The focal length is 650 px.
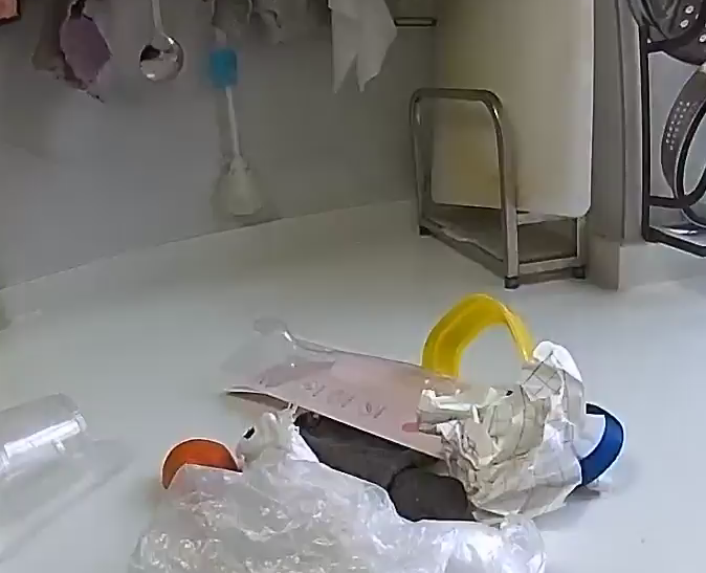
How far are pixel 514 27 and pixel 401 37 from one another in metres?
0.20

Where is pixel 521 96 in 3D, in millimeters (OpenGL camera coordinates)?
(132, 158, -493)

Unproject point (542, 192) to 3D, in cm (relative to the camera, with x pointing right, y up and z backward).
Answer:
(14.5, 7.8, -48.6)

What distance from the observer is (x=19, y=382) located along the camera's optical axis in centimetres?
48.2

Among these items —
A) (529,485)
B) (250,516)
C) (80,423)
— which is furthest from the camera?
(80,423)

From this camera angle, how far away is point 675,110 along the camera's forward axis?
1.479ft

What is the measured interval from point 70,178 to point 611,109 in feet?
1.73

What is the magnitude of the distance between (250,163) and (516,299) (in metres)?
0.33

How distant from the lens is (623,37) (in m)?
0.47

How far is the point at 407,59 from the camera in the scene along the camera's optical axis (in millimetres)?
689

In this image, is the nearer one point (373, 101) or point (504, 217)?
point (504, 217)

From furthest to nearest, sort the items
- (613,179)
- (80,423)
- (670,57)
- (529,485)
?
(613,179) → (670,57) → (80,423) → (529,485)

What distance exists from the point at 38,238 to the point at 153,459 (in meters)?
0.41

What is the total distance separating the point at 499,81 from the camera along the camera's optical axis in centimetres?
52.6

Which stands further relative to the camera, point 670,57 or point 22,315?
point 22,315

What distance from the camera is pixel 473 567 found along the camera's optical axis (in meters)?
0.19

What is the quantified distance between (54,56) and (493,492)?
523 mm

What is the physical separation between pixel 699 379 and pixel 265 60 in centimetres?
51.6

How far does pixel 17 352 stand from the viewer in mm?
557

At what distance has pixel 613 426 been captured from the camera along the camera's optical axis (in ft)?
0.87

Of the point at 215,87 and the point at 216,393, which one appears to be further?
the point at 215,87

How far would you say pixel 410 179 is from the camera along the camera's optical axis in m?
0.74

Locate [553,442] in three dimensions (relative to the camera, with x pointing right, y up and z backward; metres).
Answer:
(0.080, -0.059, -0.242)
